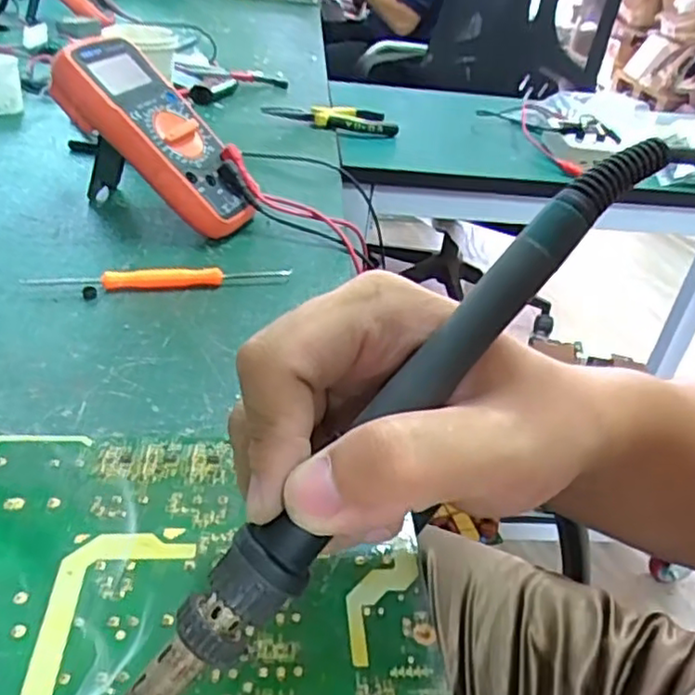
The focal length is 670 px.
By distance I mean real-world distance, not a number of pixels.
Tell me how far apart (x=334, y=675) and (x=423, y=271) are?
1.751 m

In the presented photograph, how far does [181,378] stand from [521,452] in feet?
0.836

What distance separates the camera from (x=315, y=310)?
17.5 centimetres

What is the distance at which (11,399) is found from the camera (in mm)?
355

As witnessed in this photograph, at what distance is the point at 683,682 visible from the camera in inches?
16.96

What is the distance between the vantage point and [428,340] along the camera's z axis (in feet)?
0.600

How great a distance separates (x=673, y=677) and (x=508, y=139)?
62.0 cm

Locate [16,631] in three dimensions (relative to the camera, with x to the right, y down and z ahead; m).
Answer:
(-0.106, 0.091, 0.215)

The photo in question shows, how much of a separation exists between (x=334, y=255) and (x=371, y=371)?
347 mm

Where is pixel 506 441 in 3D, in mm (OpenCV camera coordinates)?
(40, 23, 167)

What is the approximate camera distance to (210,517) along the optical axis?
26.0 cm

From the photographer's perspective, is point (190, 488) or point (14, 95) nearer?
point (190, 488)

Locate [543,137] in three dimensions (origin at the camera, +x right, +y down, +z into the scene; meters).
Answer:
(0.239, -0.257, 0.822)

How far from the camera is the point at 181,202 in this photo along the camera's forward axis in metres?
0.503

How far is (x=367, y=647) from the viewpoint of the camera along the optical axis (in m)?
0.221

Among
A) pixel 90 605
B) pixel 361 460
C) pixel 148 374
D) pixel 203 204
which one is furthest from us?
pixel 203 204

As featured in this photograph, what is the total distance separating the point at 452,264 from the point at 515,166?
111.3 cm

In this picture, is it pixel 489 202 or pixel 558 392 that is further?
pixel 489 202

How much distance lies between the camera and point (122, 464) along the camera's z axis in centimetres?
27.6

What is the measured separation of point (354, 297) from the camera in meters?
0.180

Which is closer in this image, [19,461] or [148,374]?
[19,461]

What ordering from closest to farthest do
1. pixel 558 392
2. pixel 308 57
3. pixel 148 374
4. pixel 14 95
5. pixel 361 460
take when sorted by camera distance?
pixel 361 460, pixel 558 392, pixel 148 374, pixel 14 95, pixel 308 57

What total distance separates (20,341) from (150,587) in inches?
8.78
